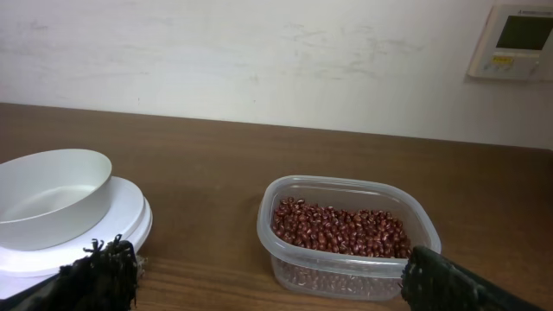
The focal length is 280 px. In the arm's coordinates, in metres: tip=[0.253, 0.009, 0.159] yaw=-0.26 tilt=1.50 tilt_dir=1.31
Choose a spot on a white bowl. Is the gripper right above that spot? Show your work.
White bowl: at (54, 199)
Where the gripper would land: below the image
Error right in the image ≈ -0.238 m
Error up in the image ≈ 0.175 m
Image right, in the arm's axes = (cos(yaw), sin(yaw)) = (cos(-0.26), sin(-0.26)) = (0.966, -0.257)
Image up, in the arm's axes = (-sin(yaw), cos(yaw)) = (0.257, 0.966)
Move = error right · image right + error up · image up = -0.238 · (0.966, -0.257) + 0.175 · (0.257, 0.966) = (-0.185, 0.230) m
Goal = tip + move = (0.253, 0.009) + (-0.185, 0.230) = (0.068, 0.239) m
Length of the move = √((-0.185)² + 0.230²) = 0.295 m
Lined up (within 0.02 m)? 0.295 ≥ 0.02, so no
